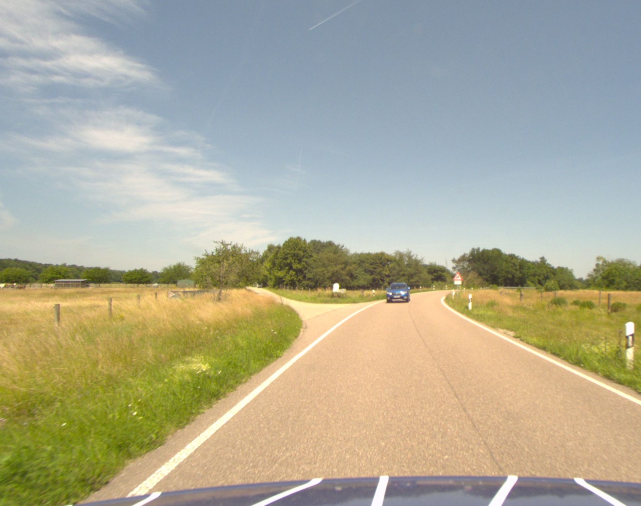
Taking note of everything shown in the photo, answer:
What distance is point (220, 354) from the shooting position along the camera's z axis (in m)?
7.99

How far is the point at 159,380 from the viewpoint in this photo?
20.5 ft

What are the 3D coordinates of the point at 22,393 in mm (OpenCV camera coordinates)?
(-3933, 1938, 5747)

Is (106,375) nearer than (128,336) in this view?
Yes

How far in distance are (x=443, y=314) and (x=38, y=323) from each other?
56.1ft

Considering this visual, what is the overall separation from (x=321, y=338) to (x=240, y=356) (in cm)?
391

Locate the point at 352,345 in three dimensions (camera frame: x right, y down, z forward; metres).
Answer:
(0.89, 2.50, 10.03)

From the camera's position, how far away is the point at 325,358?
28.0 ft

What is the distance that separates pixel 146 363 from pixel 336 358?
389 centimetres

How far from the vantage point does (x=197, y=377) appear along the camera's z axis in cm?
596

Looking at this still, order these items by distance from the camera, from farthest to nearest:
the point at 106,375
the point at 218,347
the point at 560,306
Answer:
the point at 560,306 > the point at 218,347 > the point at 106,375

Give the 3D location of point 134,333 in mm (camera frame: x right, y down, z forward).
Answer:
(-4701, 2152, 10705)

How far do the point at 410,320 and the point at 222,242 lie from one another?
121 ft

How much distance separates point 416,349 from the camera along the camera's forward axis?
8898 millimetres

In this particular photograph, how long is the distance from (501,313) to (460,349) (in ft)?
38.2

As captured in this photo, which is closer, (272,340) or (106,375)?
(106,375)

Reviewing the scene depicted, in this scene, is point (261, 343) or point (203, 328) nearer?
point (261, 343)

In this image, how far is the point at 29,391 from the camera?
5634 mm

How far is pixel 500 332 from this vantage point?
1314cm

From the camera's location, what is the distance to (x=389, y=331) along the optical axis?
12549 mm

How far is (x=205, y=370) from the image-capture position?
23.5 ft

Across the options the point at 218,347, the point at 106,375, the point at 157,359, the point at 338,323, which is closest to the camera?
the point at 106,375

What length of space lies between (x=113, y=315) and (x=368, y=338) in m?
12.0
